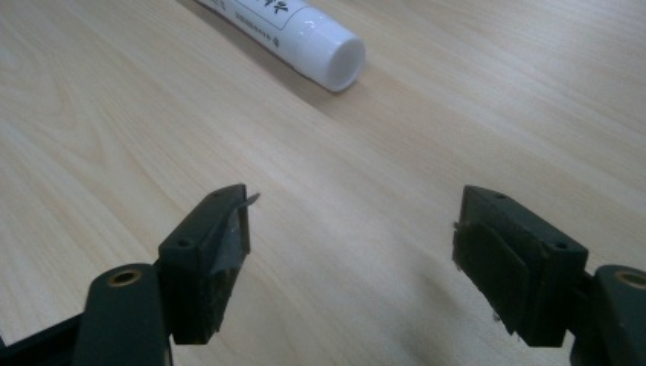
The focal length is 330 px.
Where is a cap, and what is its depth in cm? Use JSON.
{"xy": [331, 55], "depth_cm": 14.9}
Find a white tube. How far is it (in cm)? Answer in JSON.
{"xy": [293, 28], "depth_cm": 15.5}
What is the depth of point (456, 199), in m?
0.14
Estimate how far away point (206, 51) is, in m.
0.19
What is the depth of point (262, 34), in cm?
17.0
